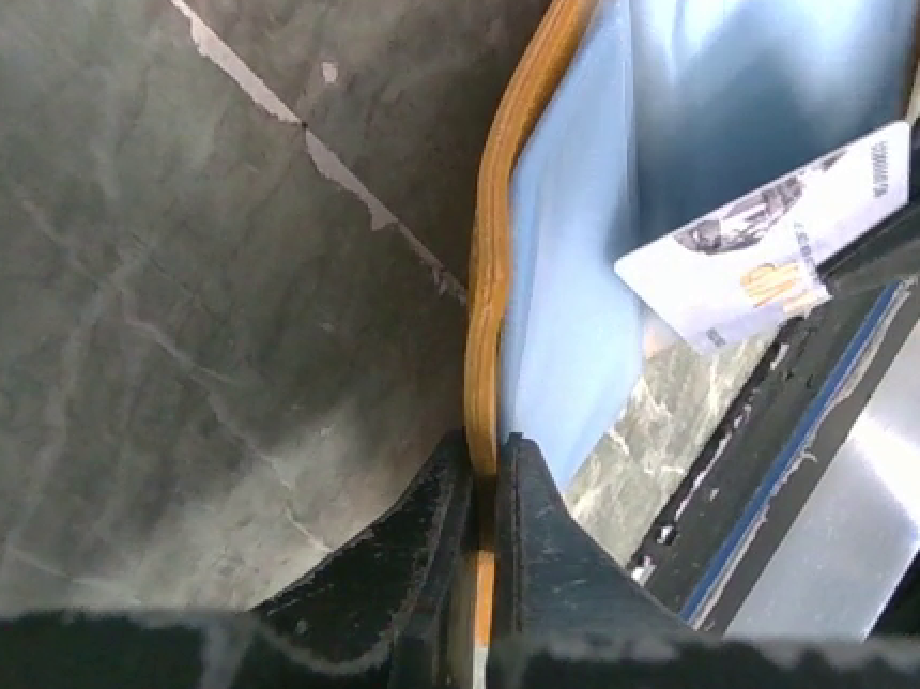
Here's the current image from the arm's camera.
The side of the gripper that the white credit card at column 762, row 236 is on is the right.
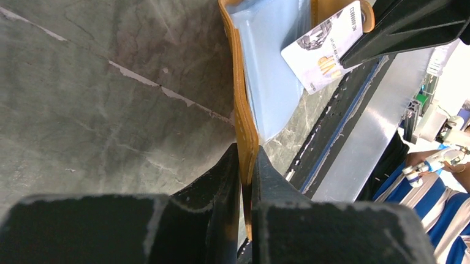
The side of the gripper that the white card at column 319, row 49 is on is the right.
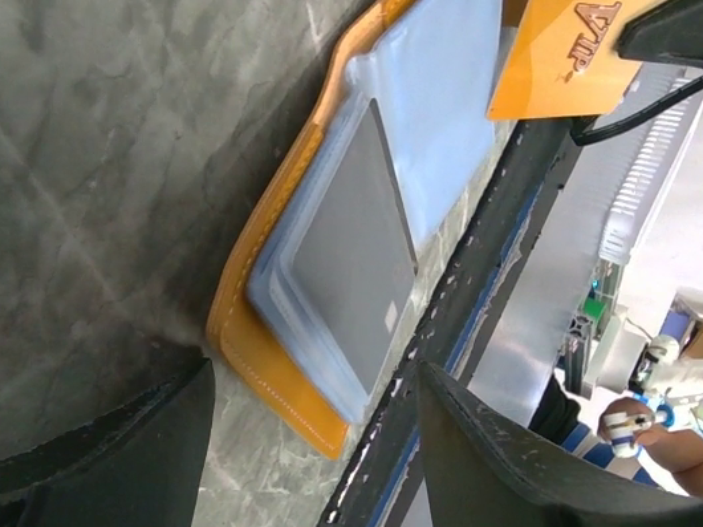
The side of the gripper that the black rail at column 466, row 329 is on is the right.
